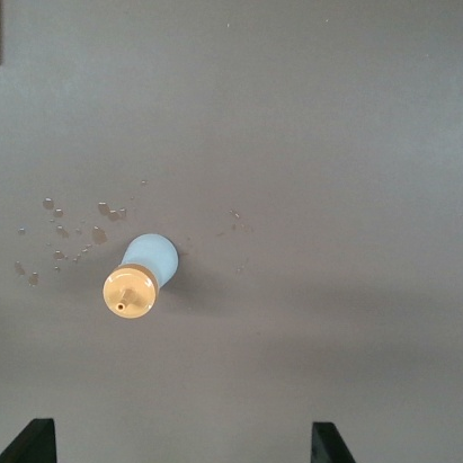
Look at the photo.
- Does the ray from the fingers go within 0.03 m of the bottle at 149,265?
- No.
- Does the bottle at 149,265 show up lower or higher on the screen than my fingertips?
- Higher.
